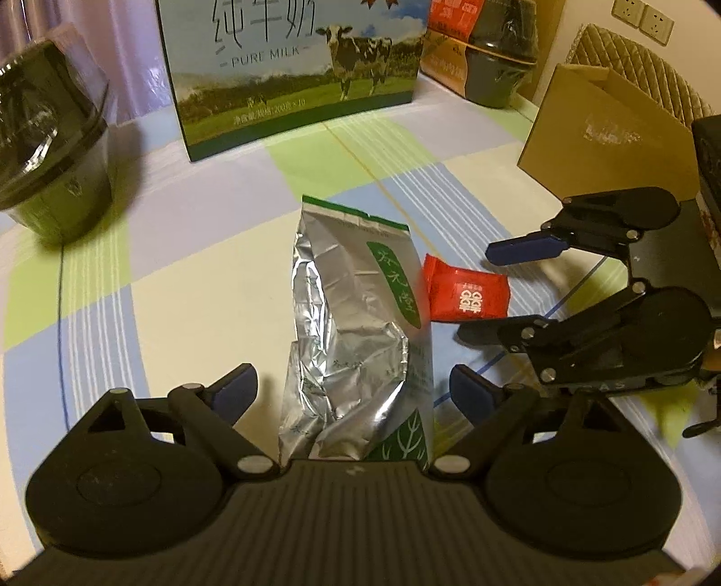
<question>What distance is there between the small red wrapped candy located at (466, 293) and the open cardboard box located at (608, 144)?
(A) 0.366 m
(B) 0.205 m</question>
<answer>B</answer>
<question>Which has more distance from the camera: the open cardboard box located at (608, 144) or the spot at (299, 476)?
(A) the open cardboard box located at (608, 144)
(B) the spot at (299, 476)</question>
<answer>A</answer>
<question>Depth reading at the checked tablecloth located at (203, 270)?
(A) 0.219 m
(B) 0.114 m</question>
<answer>A</answer>
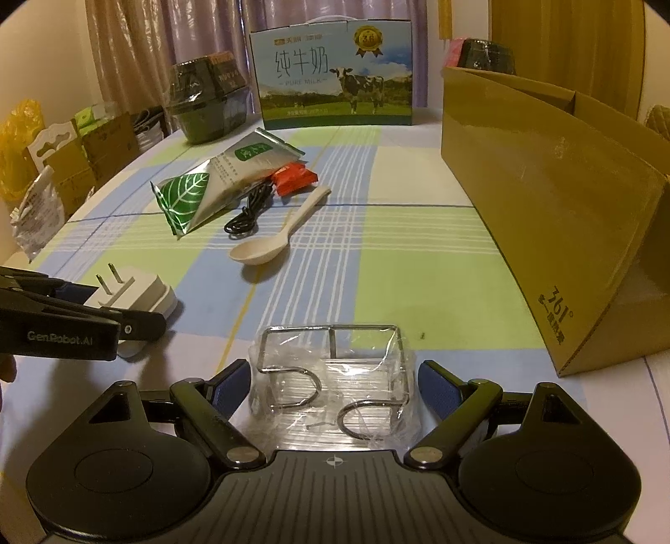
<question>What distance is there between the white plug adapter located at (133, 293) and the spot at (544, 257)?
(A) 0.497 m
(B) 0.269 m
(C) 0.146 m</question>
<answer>B</answer>
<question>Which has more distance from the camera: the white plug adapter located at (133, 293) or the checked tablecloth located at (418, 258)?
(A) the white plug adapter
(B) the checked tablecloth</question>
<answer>B</answer>
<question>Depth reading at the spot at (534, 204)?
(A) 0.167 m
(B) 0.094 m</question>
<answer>A</answer>
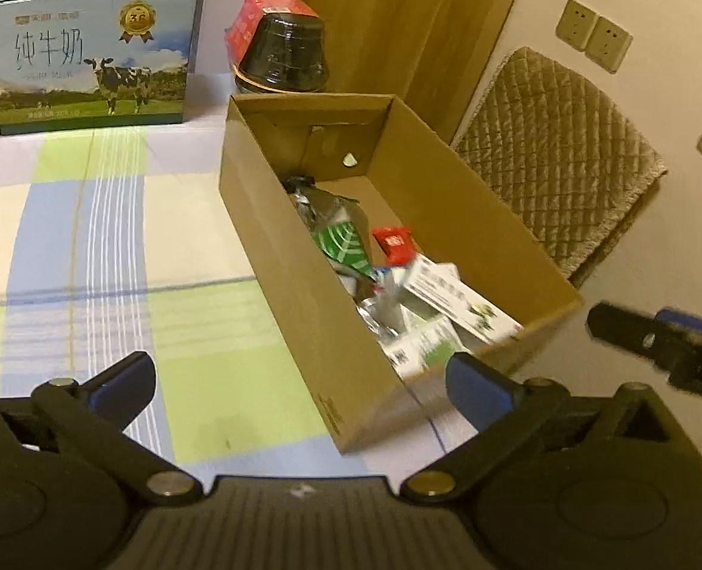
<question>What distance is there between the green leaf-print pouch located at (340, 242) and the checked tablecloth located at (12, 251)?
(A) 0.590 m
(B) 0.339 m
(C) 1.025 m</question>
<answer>B</answer>
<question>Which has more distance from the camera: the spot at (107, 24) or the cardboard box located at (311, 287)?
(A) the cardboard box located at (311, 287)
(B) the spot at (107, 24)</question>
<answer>B</answer>
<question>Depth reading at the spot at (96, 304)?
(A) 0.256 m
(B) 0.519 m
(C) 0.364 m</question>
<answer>C</answer>
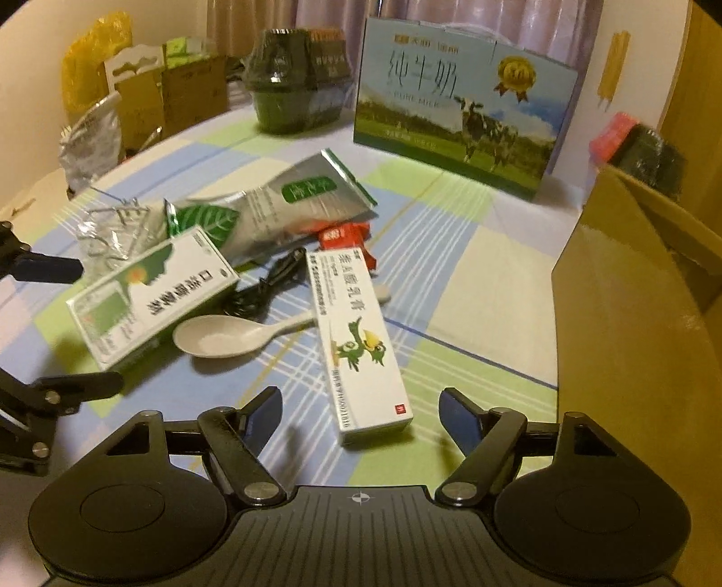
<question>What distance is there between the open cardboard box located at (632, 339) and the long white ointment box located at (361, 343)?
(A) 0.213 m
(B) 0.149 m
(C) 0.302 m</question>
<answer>B</answer>
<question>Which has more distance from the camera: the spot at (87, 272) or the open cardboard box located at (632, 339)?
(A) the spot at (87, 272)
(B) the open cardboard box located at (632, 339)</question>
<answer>A</answer>
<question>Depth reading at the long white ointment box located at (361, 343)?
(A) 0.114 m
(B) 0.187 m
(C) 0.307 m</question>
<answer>B</answer>
